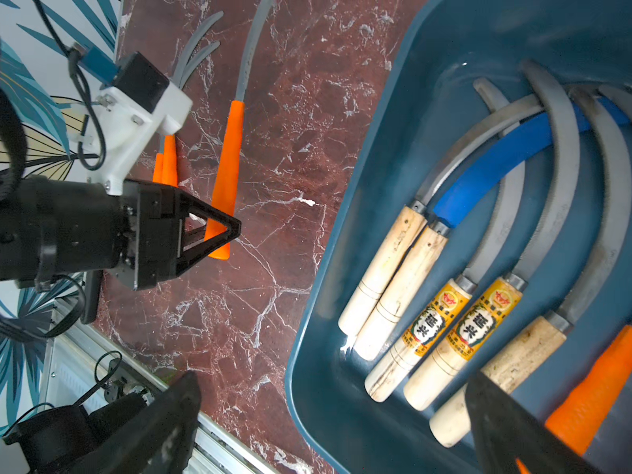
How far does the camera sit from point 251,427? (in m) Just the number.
0.347
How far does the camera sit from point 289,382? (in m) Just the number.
0.232
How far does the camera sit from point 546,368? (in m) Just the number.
0.206
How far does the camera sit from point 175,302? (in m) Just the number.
0.405
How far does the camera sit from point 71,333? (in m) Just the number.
0.534
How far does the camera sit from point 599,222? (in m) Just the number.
0.188
